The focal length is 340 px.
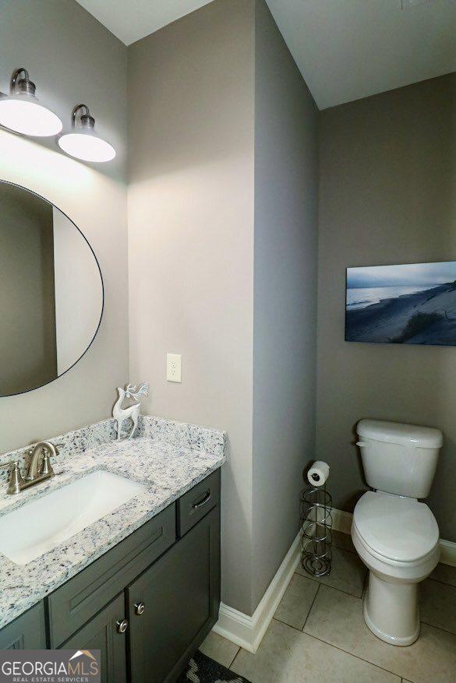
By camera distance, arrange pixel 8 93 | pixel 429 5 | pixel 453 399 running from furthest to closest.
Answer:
pixel 453 399 > pixel 429 5 > pixel 8 93

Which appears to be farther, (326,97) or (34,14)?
(326,97)

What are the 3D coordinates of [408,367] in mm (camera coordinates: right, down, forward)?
(1080, 158, 2037)

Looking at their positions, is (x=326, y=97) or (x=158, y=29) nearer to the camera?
(x=158, y=29)

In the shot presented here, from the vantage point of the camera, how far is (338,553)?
2.08 m

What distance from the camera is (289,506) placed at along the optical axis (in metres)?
1.90

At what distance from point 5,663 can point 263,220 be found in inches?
61.3

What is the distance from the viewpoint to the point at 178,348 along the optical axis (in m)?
1.58

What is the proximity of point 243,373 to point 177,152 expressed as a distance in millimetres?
1039

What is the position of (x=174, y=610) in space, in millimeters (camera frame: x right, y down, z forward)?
(-191, 970, 1230)

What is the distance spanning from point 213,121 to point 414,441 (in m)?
1.85

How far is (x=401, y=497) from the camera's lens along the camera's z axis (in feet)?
6.14

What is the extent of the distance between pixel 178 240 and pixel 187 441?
92 cm

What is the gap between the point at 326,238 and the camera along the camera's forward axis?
2.25m

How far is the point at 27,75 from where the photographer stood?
1.10 meters

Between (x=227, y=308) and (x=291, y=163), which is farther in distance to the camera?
(x=291, y=163)

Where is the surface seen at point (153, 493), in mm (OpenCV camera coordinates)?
(-253, 518, 1164)

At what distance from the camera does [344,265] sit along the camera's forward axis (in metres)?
2.19

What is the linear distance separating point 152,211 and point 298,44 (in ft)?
3.62

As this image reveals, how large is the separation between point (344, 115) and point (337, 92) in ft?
0.48

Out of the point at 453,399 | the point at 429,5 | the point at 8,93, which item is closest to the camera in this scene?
the point at 8,93

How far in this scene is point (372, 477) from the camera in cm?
196

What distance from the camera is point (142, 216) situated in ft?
5.43
